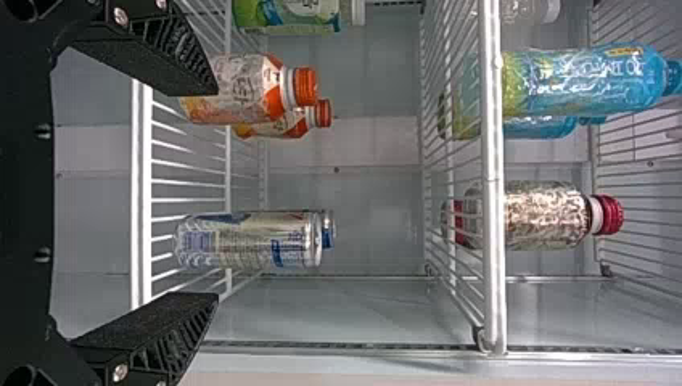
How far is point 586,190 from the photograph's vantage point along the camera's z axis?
0.58 metres

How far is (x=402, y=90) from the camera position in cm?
60.7

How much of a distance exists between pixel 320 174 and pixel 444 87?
0.872 feet

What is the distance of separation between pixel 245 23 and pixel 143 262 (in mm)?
346

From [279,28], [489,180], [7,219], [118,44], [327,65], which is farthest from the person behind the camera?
[327,65]

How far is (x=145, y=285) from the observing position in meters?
0.28

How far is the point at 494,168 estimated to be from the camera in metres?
0.26

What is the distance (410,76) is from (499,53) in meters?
0.36

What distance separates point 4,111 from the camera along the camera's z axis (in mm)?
70

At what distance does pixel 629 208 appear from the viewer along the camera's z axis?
524 millimetres

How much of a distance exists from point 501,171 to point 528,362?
16.2cm

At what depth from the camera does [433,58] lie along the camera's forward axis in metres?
0.52

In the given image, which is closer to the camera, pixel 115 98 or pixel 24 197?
pixel 24 197

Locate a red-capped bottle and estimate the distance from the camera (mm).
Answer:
(547,216), 302 mm

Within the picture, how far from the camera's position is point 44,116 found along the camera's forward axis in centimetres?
7.8

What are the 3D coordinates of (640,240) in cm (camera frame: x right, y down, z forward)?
(47.4, 7.9, 55.7)

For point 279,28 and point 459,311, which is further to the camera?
point 279,28

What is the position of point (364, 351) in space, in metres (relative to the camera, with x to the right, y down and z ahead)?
(0.015, 0.138, 0.300)
